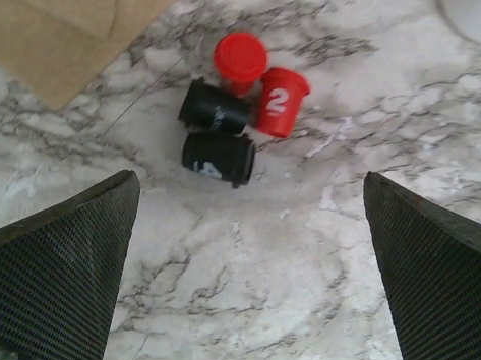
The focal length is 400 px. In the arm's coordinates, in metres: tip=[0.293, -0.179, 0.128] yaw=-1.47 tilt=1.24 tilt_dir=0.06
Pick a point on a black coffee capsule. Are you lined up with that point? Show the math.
Black coffee capsule: at (221, 156)
Spot straight below the gripper: (218, 224)
Offset right in the image ~ -0.001 m
Offset up in the image ~ 0.037 m
Image right, in the arm's axes = (cos(yaw), sin(yaw)) = (cos(-1.47), sin(-1.47)) = (0.101, -0.995)
Image up, in the arm's axes = (-sin(yaw), cos(yaw)) = (0.995, 0.101)
Move = offset right * image right + offset up * image up = -0.001 * (0.101, -0.995) + 0.037 * (0.995, 0.101) = (0.037, 0.005) m
New position = tip + move = (0.293, -0.179) + (0.037, 0.005) = (0.330, -0.174) m
Distance to move = sqrt(0.037**2 + 0.005**2) = 0.037 m
Lined up (within 0.02 m)? 0.037 >= 0.02, so no
